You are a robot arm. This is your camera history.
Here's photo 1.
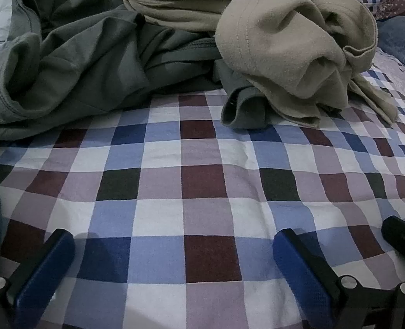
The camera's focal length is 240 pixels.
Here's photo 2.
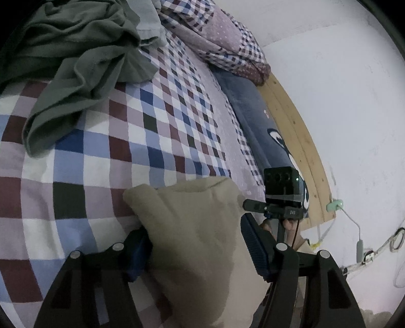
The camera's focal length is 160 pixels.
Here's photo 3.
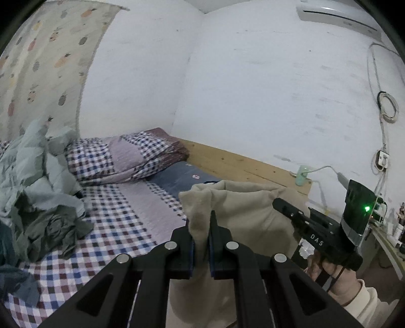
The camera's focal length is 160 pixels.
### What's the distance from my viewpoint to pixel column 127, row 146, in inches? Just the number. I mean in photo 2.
5.4

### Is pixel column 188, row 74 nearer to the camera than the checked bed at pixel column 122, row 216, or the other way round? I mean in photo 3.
checked bed at pixel column 122, row 216

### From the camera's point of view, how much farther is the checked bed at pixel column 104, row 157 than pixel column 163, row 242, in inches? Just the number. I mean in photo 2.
0.8

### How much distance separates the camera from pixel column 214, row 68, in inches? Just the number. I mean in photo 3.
50.7

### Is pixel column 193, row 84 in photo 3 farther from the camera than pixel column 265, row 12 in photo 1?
Yes.

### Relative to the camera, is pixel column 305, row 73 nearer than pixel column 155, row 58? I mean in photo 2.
No.

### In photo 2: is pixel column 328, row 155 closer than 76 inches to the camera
Yes.

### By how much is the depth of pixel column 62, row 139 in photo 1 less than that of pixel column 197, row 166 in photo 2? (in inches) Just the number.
3.7

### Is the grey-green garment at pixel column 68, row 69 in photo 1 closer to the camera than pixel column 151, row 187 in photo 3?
Yes.

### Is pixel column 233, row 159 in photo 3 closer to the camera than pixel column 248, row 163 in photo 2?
No.

